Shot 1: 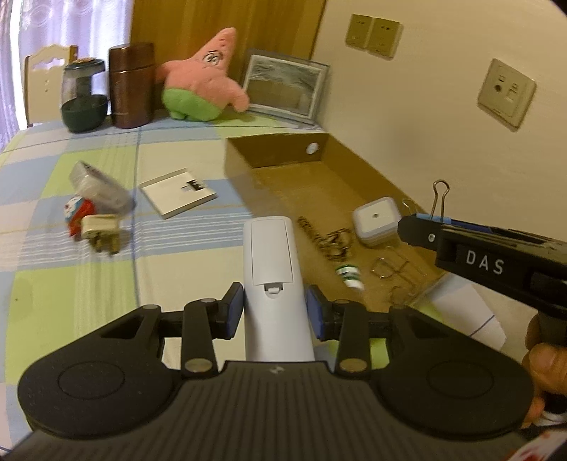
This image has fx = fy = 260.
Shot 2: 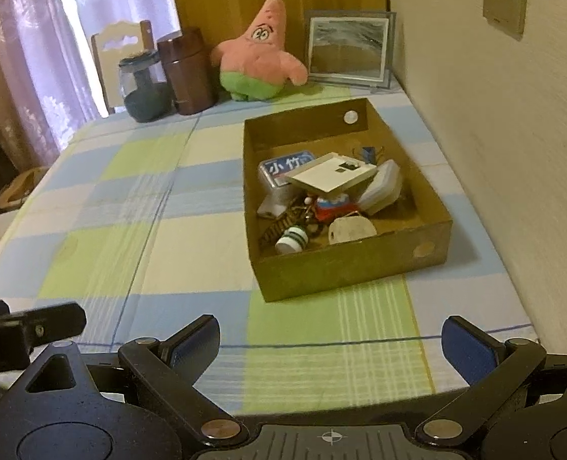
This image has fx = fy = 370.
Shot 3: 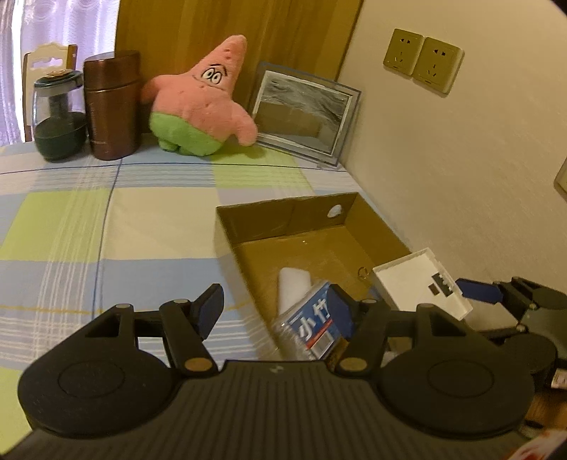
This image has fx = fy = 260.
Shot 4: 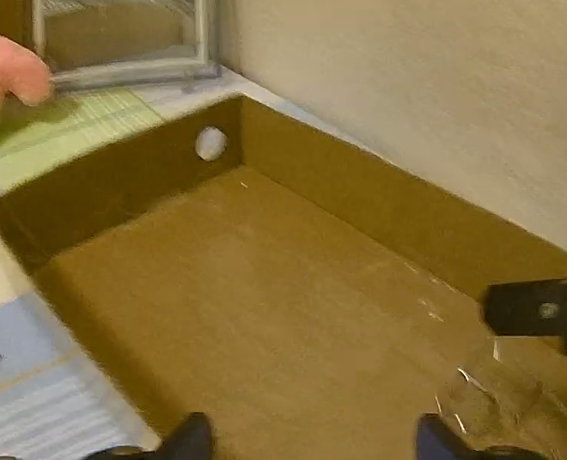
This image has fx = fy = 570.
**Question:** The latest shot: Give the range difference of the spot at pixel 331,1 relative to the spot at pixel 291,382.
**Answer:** Approximately 0.182 m.

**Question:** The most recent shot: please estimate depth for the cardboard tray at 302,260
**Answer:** Approximately 0.364 m.

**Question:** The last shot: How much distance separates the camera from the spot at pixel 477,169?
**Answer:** Approximately 0.406 m.

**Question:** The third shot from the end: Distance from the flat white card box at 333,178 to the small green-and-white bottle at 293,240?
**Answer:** Approximately 0.097 m.

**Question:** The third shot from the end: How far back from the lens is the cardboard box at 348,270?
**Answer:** Approximately 0.385 m.

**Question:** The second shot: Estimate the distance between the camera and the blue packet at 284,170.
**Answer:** Approximately 0.505 m.

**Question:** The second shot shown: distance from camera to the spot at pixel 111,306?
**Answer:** Approximately 0.444 m.

